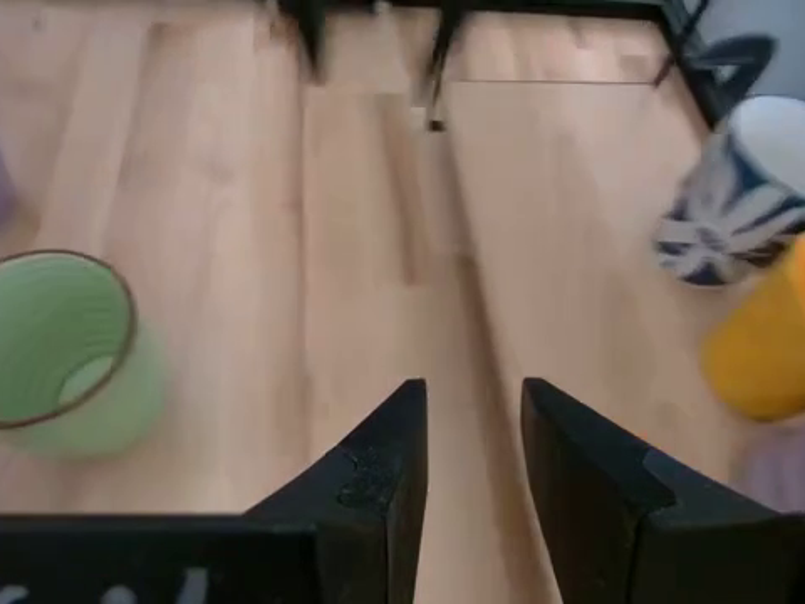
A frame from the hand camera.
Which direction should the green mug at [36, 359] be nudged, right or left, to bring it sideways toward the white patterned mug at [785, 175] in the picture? right
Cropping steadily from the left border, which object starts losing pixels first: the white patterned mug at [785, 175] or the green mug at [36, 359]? the green mug
